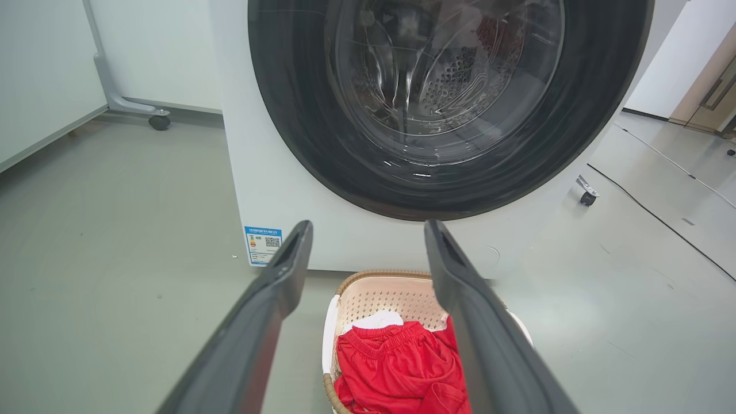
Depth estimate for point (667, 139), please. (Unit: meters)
2.244
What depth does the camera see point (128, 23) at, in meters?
0.897
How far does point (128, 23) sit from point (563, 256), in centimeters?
169.4
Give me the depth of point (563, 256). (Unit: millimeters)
919
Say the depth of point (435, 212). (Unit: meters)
0.486
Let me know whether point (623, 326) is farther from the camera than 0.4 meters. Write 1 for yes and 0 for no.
1
